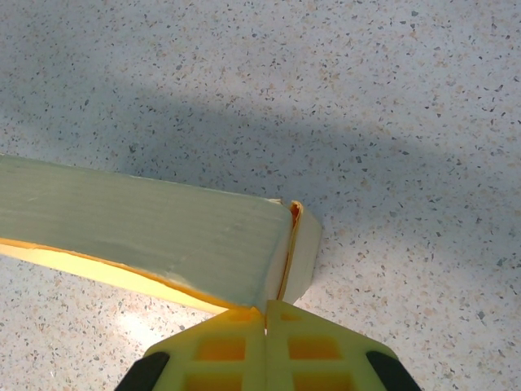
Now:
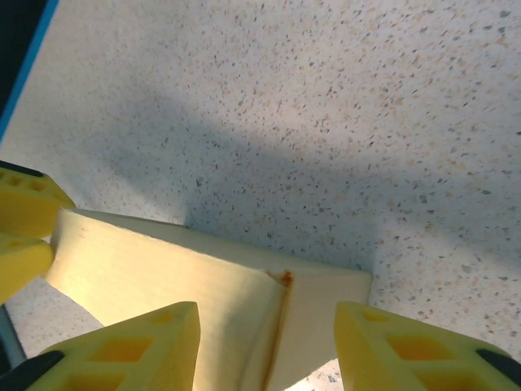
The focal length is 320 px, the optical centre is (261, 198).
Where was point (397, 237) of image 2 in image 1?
[338, 192]
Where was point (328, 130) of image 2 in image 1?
[273, 99]
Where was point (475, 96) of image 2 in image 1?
[395, 76]
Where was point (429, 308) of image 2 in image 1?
[366, 249]
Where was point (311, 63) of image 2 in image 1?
[254, 35]
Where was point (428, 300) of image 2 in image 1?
[365, 242]
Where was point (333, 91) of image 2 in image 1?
[276, 63]
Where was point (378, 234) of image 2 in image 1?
[322, 191]
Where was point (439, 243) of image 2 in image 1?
[372, 196]
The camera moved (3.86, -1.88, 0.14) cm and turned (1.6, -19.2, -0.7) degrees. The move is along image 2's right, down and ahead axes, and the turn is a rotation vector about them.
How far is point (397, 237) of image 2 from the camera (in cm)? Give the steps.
Match in image 1: (338, 192)
Lens distortion: small
Without the rotation = (338, 192) rotated by (-1.6, 19.2, 0.7) degrees = (467, 203)
Shift in x = 467 - 397 = 70 px
Pixels from centre = 467 - 261 = 206 px
Depth = (focal length * move right - pixels from centre * move ahead) / shift = (320 * 3.86 - 206 * 0.14) / 70 = (1235.2 - 28.84) / 70 = 1206.36 / 70 = 17.2 cm
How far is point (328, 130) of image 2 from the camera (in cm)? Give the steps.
Match in image 1: (273, 99)
Lens distortion: small
Without the rotation = (273, 99) rotated by (-1.6, 19.2, 0.7) degrees = (387, 103)
Shift in x = 387 - 328 = 59 px
Pixels from centre = 387 - 261 = 126 px
Depth = (focal length * move right - pixels from centre * move ahead) / shift = (320 * 3.86 - 126 * 0.14) / 59 = (1235.2 - 17.64) / 59 = 1217.56 / 59 = 20.6 cm
